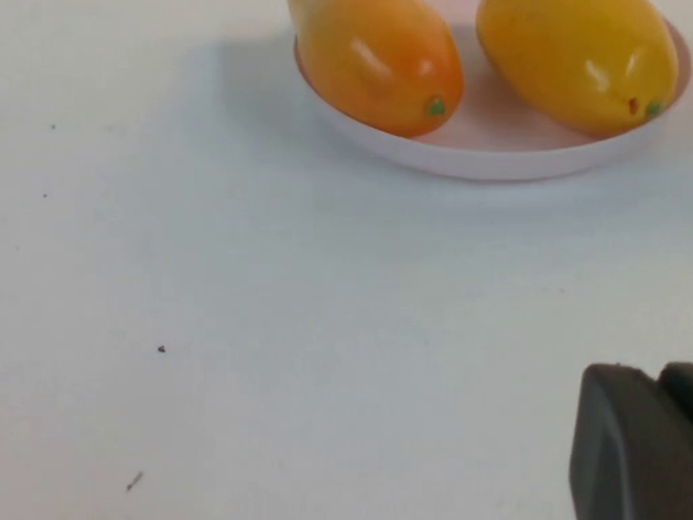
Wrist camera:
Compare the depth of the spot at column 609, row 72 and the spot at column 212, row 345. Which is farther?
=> The spot at column 609, row 72
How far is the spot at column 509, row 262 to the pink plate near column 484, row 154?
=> Approximately 5 centimeters
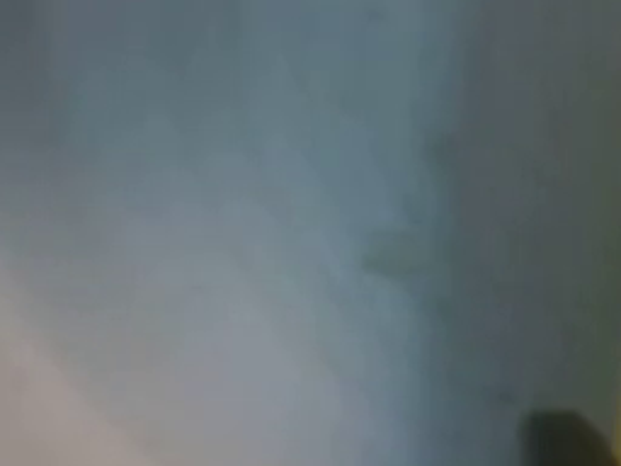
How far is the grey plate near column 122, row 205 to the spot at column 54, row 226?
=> Approximately 1 centimeter
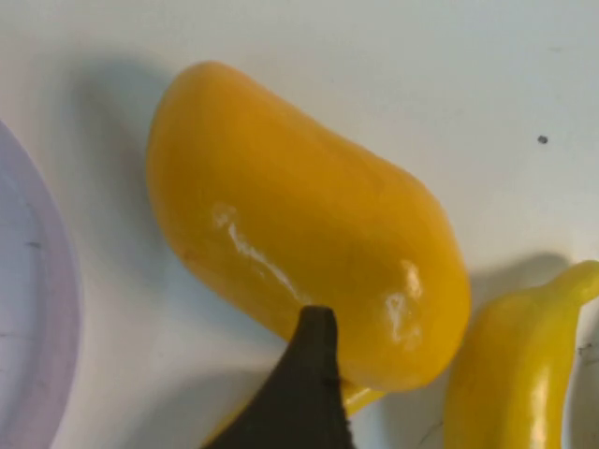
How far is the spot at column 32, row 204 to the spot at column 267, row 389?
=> Approximately 14 centimeters
